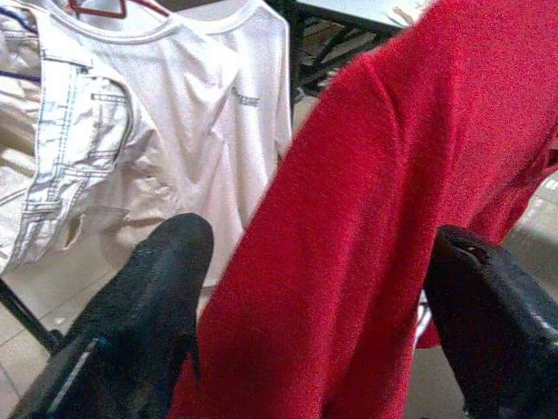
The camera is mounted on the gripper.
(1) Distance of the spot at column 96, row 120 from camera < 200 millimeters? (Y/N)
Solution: N.
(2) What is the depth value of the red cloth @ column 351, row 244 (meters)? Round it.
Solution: ~0.08 meters.
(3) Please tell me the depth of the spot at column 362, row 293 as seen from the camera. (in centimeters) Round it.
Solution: ~8 centimeters.
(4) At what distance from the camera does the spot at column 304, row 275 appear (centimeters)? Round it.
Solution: ~8 centimeters.
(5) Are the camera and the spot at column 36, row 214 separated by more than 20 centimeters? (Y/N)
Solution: Y.
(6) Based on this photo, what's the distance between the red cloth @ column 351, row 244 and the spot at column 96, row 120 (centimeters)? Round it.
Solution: ~45 centimeters.
